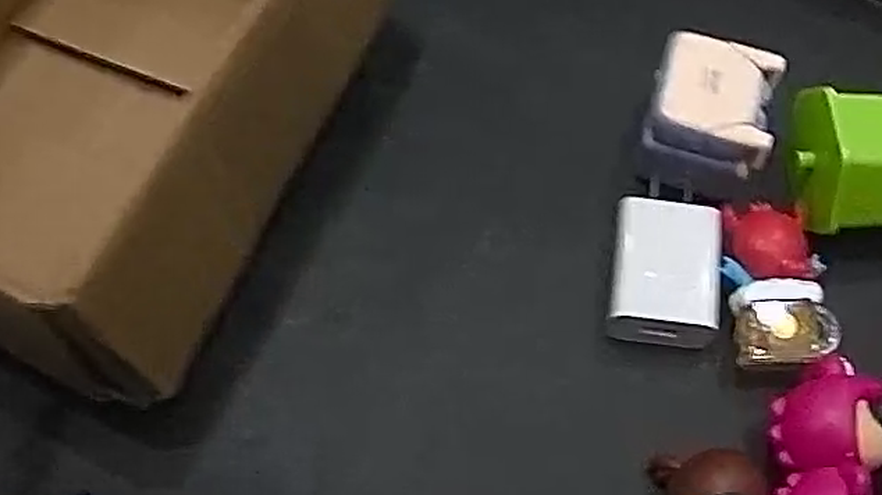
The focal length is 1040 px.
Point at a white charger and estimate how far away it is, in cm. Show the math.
Pixel: (664, 271)
Endpoints: (660, 344), (674, 202)
Span in pixels = √((674 - 660)² + (344 - 202)²) = 143 px
Real span ≈ 5.1 cm
Depth = focal length · real span / span in pixels = 1040 · 5.1 / 143 = 37.1 cm
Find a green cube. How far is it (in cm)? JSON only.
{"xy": [877, 159], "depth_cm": 32.8}
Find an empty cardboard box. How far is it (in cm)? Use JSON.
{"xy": [95, 72], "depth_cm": 41.2}
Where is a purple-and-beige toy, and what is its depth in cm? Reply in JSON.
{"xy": [711, 100], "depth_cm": 34.9}
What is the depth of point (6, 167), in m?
0.395
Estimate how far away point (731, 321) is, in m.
0.360
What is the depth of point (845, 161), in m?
0.328
